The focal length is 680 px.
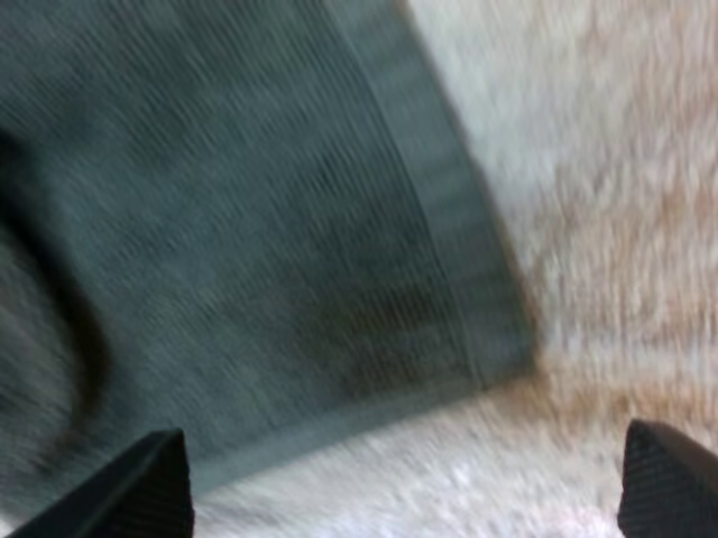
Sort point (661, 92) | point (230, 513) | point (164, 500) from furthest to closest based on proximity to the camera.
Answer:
point (230, 513) → point (661, 92) → point (164, 500)

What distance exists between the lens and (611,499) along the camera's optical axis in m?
0.157

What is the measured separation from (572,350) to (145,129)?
116mm

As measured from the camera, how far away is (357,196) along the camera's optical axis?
160mm

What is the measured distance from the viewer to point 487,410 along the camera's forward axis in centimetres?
16.1

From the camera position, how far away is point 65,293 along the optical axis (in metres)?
0.189

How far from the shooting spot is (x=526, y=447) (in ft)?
0.522

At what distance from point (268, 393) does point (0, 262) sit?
84mm

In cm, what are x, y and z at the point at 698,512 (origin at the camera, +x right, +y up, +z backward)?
(4.0, -2.8, -8.4)

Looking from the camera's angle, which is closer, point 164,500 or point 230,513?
point 164,500

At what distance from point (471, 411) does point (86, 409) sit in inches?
4.32

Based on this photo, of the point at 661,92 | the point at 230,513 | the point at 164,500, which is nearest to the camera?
the point at 164,500

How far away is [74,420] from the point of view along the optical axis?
0.648 feet

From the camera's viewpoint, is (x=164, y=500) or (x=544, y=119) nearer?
(x=164, y=500)

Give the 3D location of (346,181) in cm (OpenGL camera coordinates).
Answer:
(-0.5, 2.3, -16.0)

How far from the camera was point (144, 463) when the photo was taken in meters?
0.089

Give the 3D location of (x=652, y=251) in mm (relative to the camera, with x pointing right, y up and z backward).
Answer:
(60, 6, -145)

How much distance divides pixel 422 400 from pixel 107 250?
9.2 centimetres

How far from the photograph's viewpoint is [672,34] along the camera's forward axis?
136 mm

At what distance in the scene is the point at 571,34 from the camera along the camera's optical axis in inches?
5.47

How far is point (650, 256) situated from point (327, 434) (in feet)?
0.290
